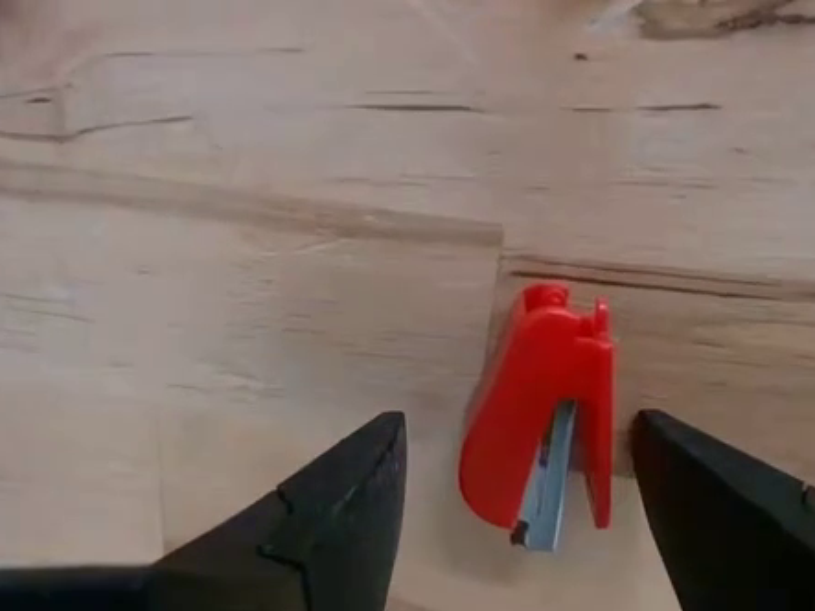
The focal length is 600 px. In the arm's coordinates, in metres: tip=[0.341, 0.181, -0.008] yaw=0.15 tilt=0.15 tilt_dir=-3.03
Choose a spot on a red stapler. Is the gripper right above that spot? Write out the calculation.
Red stapler: at (543, 415)
Spot straight below the gripper: (531, 435)
Error right in the image ≈ 0.002 m
Error up in the image ≈ 0.008 m
Image right, in the arm's axes = (cos(yaw), sin(yaw)) = (cos(0.15), sin(0.15)) = (0.989, 0.149)
Image up, in the arm's axes = (-sin(yaw), cos(yaw)) = (-0.149, 0.989)
Move = error right * image right + error up * image up = 0.002 * (0.989, 0.149) + 0.008 * (-0.149, 0.989) = (0.001, 0.008) m
Goal = tip + move = (0.341, 0.181) + (0.001, 0.008) = (0.342, 0.189) m
Length of the move = sqrt(0.001^2 + 0.008^2) = 0.008 m
Lined up (within 0.02 m)? 0.008 < 0.02, so yes
